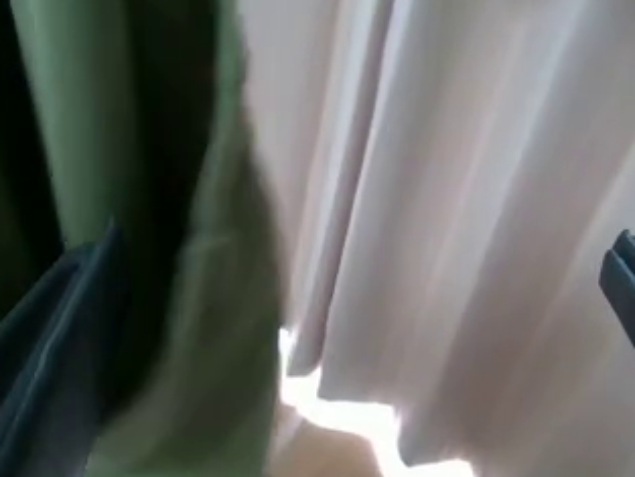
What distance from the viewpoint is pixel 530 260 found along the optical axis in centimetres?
72.1

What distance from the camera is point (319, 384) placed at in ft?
3.710

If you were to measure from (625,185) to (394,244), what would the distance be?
29.6cm

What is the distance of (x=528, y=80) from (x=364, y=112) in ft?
0.686

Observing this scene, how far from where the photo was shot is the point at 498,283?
0.767m

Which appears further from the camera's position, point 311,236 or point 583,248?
point 311,236

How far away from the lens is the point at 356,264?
35.65 inches

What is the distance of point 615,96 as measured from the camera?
569mm

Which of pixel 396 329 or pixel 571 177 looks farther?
pixel 396 329

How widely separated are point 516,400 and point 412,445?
0.253 metres

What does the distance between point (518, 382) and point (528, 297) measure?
15.2 cm

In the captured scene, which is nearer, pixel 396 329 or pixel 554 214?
pixel 554 214

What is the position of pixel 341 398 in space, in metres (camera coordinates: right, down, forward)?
(0.044, 0.276, 1.116)

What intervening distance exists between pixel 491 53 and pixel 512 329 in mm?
344

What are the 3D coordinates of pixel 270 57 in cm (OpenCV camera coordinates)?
(-5.2, -20.5, 76.5)

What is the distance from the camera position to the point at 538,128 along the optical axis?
0.629m

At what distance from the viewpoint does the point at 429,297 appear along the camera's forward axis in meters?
0.857

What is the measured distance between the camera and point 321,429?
1076 mm

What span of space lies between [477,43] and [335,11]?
169 millimetres

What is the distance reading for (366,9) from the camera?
698mm

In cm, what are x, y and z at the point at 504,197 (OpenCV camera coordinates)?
(19.8, -4.2, 69.6)
